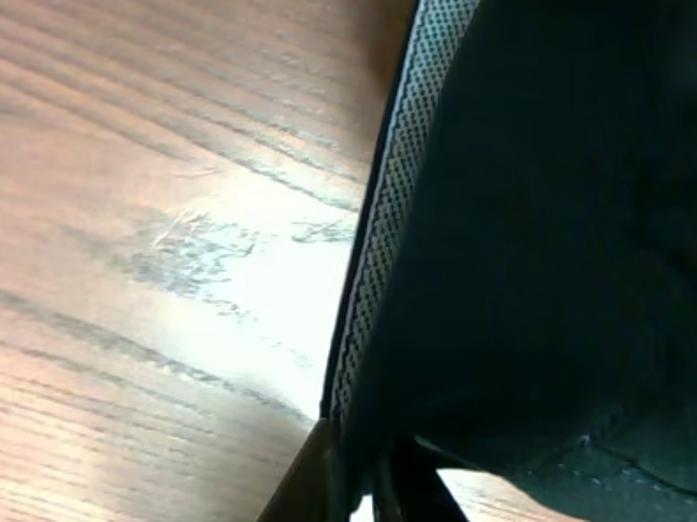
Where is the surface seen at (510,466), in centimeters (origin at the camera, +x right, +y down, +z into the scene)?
(6.0, 7.6, 21.2)

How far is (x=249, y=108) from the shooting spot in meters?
0.186

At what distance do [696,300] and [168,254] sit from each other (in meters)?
0.187

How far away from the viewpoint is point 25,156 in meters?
0.194

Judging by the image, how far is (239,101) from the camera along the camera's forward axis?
186 mm

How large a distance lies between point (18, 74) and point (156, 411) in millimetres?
128

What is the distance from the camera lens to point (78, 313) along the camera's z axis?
211 millimetres

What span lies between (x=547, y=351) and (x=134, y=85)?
0.545 feet

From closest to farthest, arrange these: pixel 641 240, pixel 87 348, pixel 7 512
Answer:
pixel 641 240, pixel 87 348, pixel 7 512

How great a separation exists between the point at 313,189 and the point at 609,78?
0.333ft

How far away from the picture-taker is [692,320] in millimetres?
201

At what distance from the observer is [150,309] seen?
209mm

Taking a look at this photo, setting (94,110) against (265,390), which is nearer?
(94,110)

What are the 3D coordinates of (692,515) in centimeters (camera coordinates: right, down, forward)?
(13.3, 9.8, 21.8)

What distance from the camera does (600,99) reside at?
0.585 feet

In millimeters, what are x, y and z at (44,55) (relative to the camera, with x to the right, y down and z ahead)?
(-97, -66, 184)

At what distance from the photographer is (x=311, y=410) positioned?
0.719 feet

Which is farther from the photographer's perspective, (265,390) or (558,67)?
(265,390)

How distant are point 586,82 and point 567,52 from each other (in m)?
0.012

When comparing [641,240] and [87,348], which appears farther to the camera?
[87,348]

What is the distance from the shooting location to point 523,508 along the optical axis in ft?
0.747

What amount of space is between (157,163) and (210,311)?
5.5cm

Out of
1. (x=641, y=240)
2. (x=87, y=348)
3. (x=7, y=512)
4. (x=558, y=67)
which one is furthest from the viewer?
(x=7, y=512)
